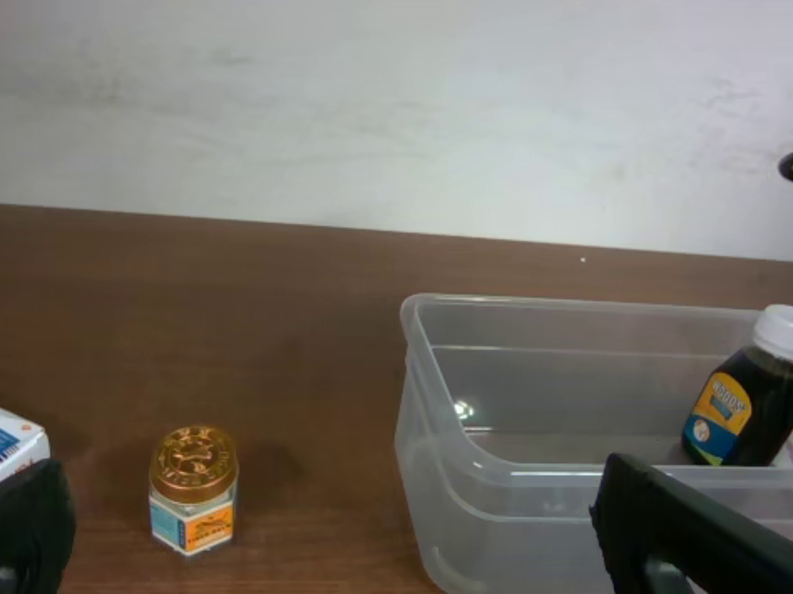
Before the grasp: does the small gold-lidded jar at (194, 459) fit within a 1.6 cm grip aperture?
No
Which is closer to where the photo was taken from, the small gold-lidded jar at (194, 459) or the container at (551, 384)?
The small gold-lidded jar
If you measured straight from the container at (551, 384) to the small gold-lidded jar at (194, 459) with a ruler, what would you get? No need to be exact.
23 cm
